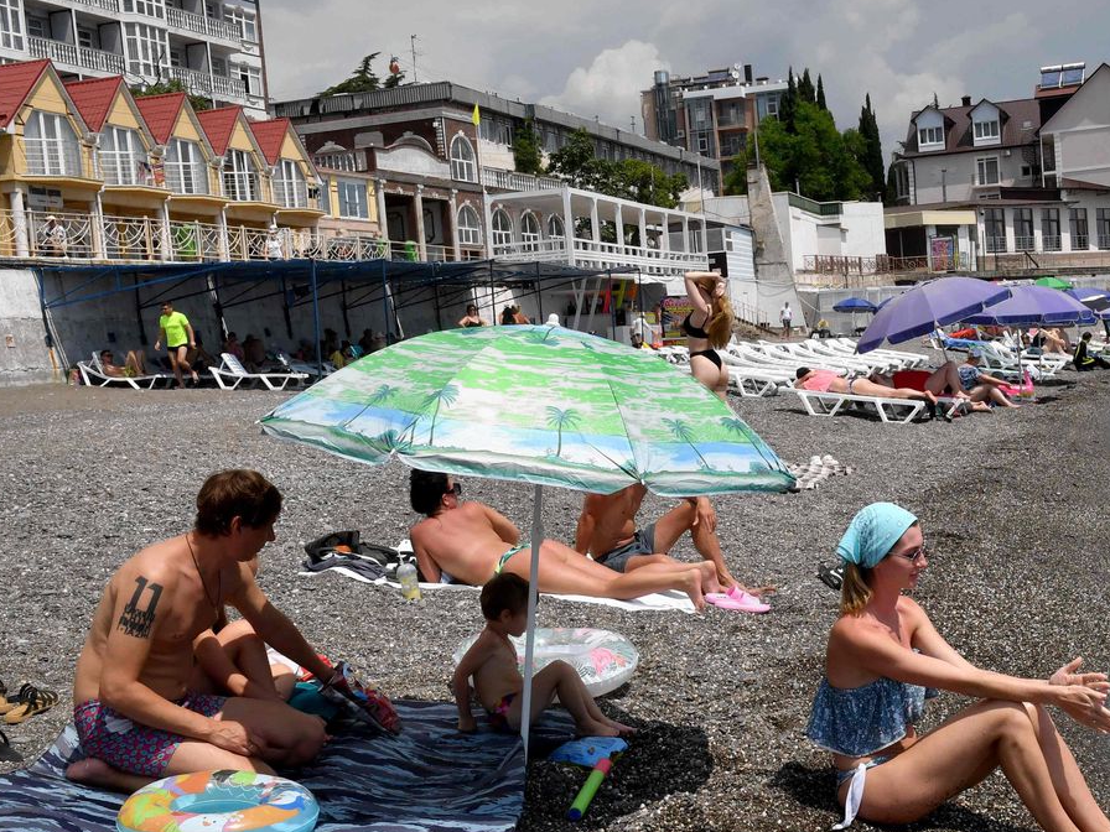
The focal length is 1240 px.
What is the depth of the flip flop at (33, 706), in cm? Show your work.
Opposite edges: (2, 719), (57, 695)
True span ≈ 26.9 cm
Span in pixels = √((57 - 2)² + (719 - 695)²) = 60 px
Distance = focal length × true span / span in pixels = 1240 × 26.9 / 60 = 555.9 cm
